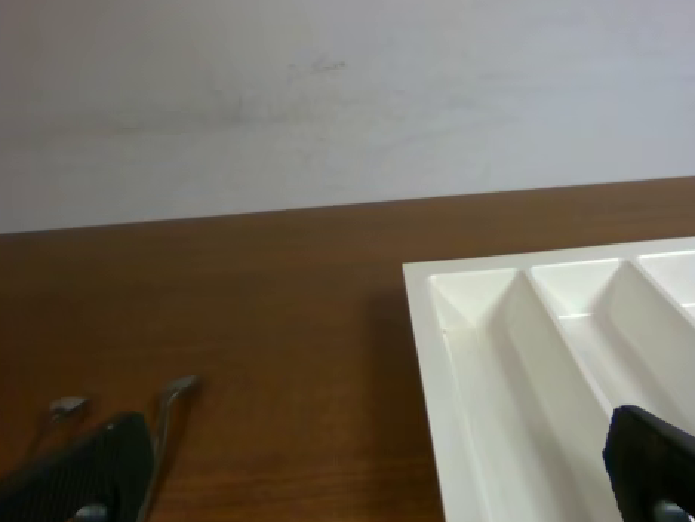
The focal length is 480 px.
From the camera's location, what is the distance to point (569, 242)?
47.8 cm

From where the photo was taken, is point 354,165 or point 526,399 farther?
point 354,165

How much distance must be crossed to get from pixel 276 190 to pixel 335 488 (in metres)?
0.420

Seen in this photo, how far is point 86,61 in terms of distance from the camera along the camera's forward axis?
56.1cm

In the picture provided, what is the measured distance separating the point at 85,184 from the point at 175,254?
180mm

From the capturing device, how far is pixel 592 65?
534 millimetres

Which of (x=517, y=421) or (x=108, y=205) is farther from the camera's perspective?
(x=108, y=205)

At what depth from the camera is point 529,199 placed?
1.895ft

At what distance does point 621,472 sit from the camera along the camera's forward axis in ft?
0.283

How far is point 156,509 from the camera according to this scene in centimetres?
27.6

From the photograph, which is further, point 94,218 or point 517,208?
point 94,218

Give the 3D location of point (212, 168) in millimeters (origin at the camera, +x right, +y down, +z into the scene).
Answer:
(-166, -115, 611)

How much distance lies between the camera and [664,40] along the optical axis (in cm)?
51.8

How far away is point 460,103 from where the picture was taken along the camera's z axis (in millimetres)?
560

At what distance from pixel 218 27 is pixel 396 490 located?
1.635 ft

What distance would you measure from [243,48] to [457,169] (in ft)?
0.938

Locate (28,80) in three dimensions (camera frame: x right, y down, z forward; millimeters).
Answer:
(-363, -206, 574)

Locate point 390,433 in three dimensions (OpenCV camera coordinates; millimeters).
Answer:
(27, 108, 300)

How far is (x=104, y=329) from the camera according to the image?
44.0 cm

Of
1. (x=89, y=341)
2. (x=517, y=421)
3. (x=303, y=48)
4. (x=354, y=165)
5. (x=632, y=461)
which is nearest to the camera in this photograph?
(x=632, y=461)

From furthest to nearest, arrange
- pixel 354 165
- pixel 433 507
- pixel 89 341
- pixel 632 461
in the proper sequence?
pixel 354 165 → pixel 89 341 → pixel 433 507 → pixel 632 461

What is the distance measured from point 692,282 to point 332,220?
376 millimetres

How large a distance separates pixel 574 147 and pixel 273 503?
0.526m
